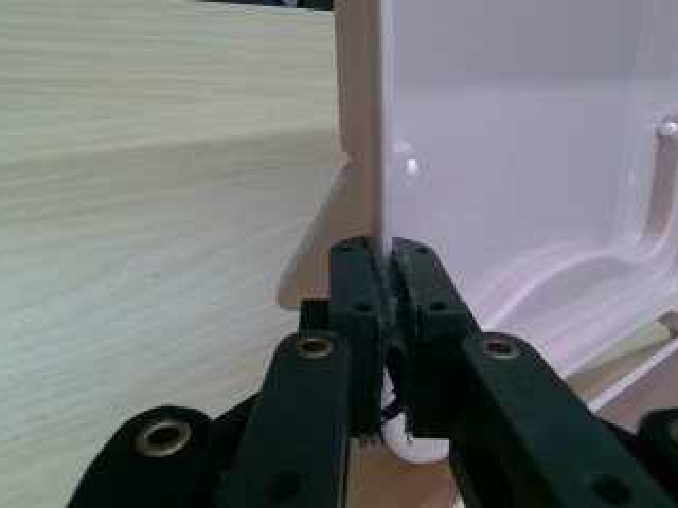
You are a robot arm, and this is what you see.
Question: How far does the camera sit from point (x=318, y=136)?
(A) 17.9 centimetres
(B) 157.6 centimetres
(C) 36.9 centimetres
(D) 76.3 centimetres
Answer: C

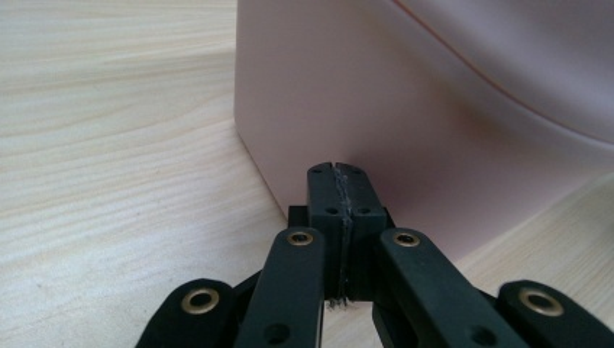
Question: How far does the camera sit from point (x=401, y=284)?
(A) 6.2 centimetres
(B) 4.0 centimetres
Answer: A

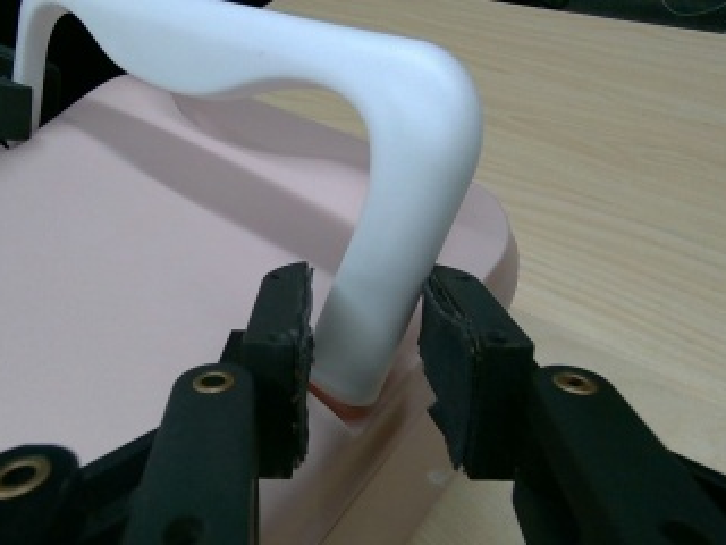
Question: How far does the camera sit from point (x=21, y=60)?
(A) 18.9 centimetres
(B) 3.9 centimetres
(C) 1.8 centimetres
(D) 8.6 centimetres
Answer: A

